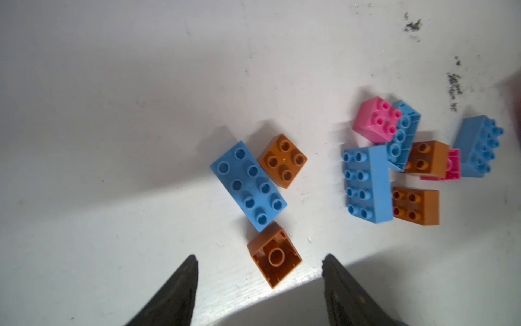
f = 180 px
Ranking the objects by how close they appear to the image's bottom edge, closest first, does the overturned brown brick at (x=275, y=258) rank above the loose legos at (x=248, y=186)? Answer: Yes.
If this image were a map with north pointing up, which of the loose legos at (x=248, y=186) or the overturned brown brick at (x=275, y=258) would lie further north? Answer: The loose legos.
